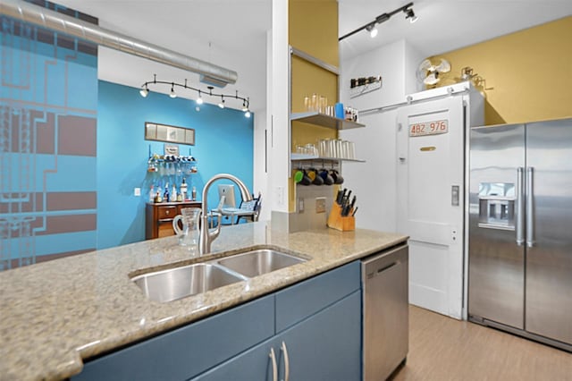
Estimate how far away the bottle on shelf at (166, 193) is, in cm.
528.9
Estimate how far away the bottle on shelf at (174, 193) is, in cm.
536.7
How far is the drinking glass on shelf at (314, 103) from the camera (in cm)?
213.5
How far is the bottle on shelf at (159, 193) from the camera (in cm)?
513.7
